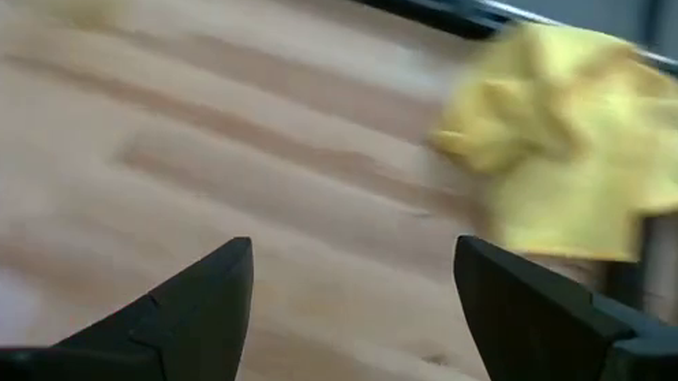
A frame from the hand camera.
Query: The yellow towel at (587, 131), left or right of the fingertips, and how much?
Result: It comes to 15.0 centimetres to the right.
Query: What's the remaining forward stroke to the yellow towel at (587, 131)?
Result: I'd say 16.1 centimetres.
